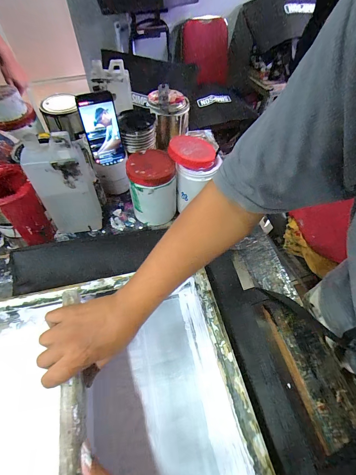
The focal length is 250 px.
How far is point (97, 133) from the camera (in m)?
0.543
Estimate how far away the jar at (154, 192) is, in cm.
54.3
